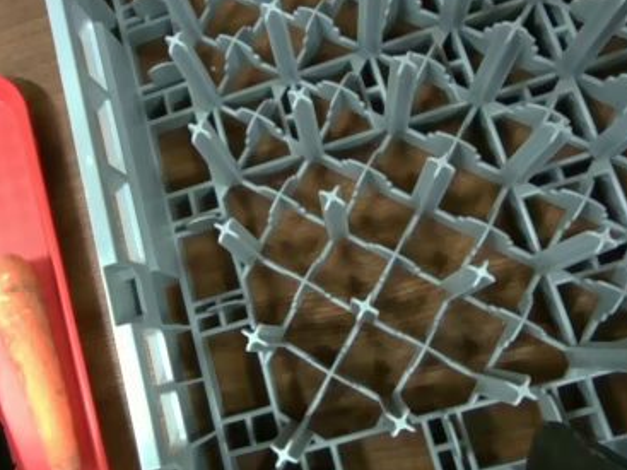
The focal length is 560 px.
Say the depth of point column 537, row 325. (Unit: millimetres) Maybe 319 mm.
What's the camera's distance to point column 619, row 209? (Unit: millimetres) Roughly 325 mm.
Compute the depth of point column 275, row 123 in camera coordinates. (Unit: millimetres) It's roughly 355 mm from the lens.
